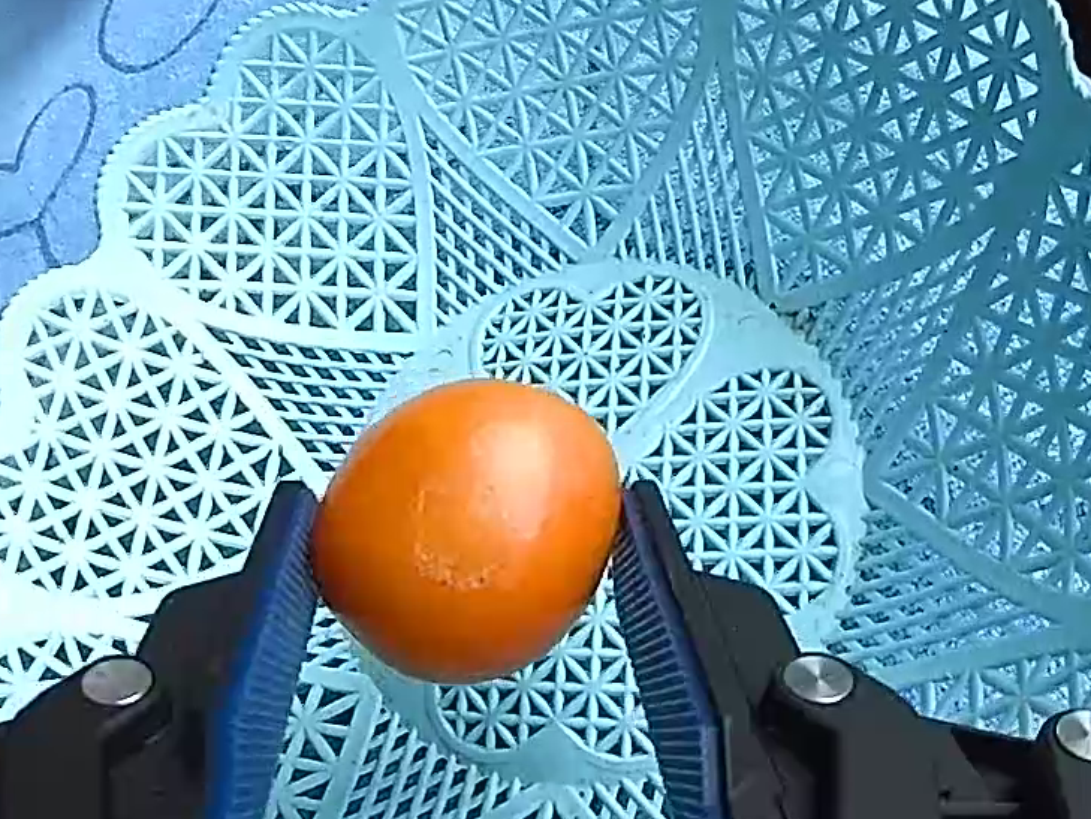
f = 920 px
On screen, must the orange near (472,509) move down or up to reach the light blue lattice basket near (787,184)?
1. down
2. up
2. up
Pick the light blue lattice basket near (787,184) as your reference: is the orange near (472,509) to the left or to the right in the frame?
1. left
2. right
1. left
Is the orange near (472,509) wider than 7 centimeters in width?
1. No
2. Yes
1. No
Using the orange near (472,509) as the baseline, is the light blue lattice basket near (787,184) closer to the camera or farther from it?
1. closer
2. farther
2. farther
